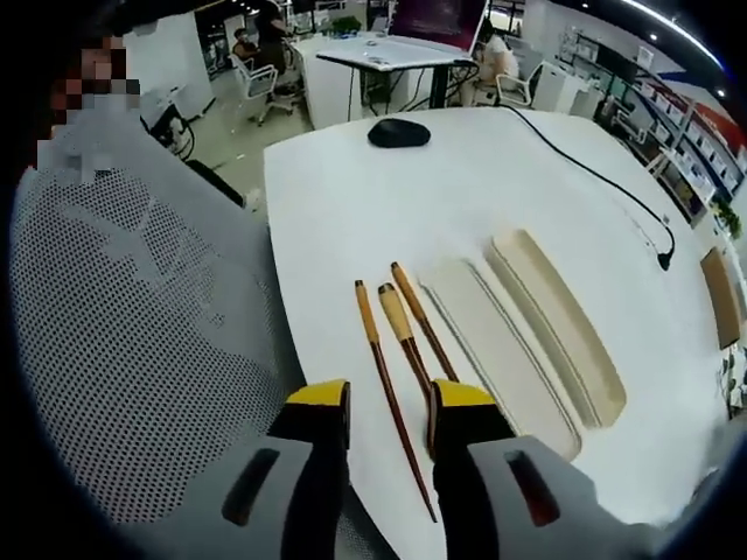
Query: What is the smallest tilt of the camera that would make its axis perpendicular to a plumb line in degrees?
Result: 61°
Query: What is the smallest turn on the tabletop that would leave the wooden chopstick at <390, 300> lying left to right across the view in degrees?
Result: 69°
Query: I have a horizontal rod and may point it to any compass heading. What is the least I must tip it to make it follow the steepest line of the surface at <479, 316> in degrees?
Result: 0°
